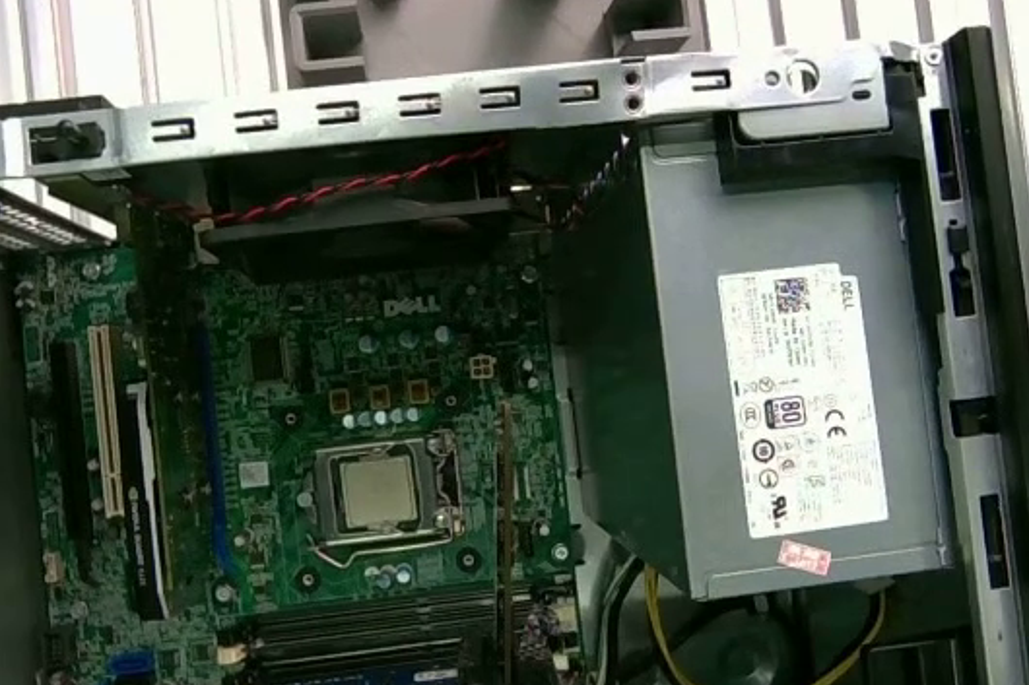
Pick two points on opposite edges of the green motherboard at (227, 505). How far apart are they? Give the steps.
Real size ~ 24.3 cm
Endpoints: (42, 517), (565, 484)
Size in pixels = sqrt((565 - 42)**2 + (517 - 484)**2) = 524 px
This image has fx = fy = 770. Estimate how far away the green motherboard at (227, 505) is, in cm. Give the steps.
Distance = focal length * real size / size in pixels = 770 * 24.3 / 524 = 35.7 cm
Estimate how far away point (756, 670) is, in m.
0.375
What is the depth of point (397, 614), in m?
0.356
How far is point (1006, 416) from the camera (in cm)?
21.6
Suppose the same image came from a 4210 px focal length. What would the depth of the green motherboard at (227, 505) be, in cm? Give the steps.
Distance = focal length * real size / size in pixels = 4210 * 24.3 / 524 = 195.2 cm
